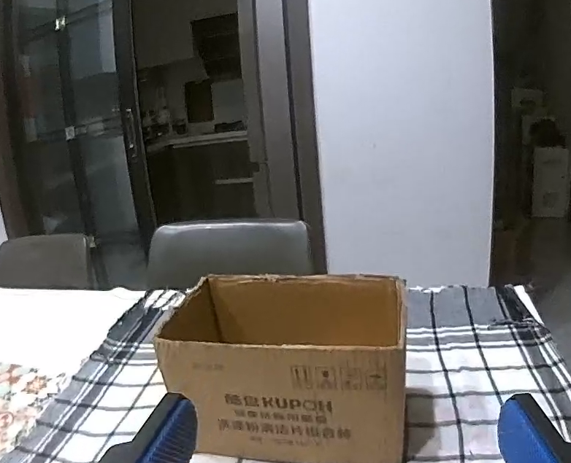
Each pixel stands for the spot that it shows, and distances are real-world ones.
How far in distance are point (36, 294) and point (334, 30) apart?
1169 mm

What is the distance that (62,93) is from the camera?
1783 mm

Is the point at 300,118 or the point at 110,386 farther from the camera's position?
the point at 300,118

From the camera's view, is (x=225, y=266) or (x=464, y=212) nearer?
(x=225, y=266)

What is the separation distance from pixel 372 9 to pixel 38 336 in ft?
4.285

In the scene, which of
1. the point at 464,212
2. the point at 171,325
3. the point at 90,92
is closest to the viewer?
the point at 171,325

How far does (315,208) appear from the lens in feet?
5.211

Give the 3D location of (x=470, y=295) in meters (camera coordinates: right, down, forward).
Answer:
(0.318, 0.109, 0.726)

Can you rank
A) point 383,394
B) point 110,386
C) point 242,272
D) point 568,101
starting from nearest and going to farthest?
1. point 383,394
2. point 110,386
3. point 242,272
4. point 568,101

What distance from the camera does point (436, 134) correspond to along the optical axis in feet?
4.616

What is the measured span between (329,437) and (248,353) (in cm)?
11.5

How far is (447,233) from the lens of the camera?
1.508m

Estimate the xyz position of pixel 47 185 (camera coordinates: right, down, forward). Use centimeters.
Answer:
(-114.9, -23.9, 194.9)

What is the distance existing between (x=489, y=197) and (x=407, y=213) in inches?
11.54

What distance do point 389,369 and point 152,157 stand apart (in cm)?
350.6

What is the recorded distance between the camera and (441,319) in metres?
0.663

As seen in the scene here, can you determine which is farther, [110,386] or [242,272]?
[242,272]

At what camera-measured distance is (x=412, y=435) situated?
1.433ft

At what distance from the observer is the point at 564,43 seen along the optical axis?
2.896m

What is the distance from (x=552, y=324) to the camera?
1.825 metres

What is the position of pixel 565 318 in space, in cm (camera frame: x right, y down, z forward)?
(135.2, 40.6, 185.4)

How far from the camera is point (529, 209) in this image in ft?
10.704

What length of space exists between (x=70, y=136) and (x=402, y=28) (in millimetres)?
1444
